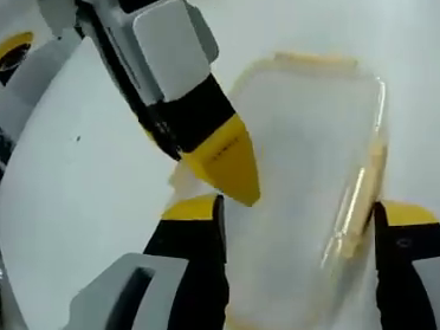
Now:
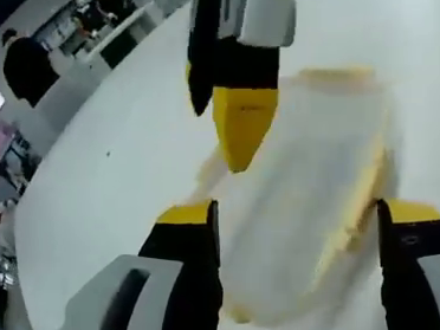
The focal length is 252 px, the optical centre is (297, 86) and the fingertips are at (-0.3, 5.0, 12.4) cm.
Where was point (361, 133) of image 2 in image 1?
[351, 126]
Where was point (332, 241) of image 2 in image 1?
[336, 248]
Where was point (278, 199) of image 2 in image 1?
[267, 199]
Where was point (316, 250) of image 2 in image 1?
[318, 256]
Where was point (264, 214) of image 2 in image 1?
[254, 216]
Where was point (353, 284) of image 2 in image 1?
[353, 287]
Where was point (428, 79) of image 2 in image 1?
[422, 69]
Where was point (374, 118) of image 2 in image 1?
[365, 110]
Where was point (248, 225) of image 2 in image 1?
[239, 228]
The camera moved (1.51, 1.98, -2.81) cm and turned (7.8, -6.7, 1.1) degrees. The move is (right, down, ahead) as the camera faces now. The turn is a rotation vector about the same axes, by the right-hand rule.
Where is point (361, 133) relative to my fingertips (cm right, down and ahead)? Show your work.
In image 1: (351, 126)
Lens distortion: small
With the camera's turn undone = (351, 126) rotated by (-7.8, 6.7, -1.1) degrees = (386, 163)
Disparity in y = 163 - 133 = 30 px
Pixels from centre = 163 - 86 = 77 px
Depth = (focal length × move down - pixels from centre × move ahead) / disparity = (252 × 1.98 - 77 × (-2.81)) / 30 = (498.96 - (-216.37)) / 30 = 715.33 / 30 = 23.8 cm
Right of the camera ≈ 6.3 cm
Down from the camera ≈ 4.6 cm
Offset = (right, down, depth) - fingertips = (6.3, 4.6, 23.8) - (-0.3, 5.0, 12.4) = (6.6, -0.4, 11.4) cm
Would closing now pinch that exact spot? no
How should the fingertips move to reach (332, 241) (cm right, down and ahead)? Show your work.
In image 1: (336, 248)
Lens distortion: large, but it mostly cancels out here
With the camera's turn undone = (336, 248) rotated by (-7.8, 6.7, -1.1) degrees = (377, 306)
Disparity in y = 306 - 241 = 65 px
Pixels from centre = 306 - 86 = 220 px
Depth = (focal length × move down - pixels from centre × move ahead) / disparity = (252 × 1.98 - 220 × (-2.81)) / 65 = (498.96 - (-618.2)) / 65 = 1117.16 / 65 = 17.2 cm
Right of the camera ≈ 2.9 cm
Down from the camera ≈ 12.4 cm
Offset = (right, down, depth) - fingertips = (2.9, 12.4, 17.2) - (-0.3, 5.0, 12.4) = (3.2, 7.4, 4.8) cm
Would closing now pinch that exact spot? no
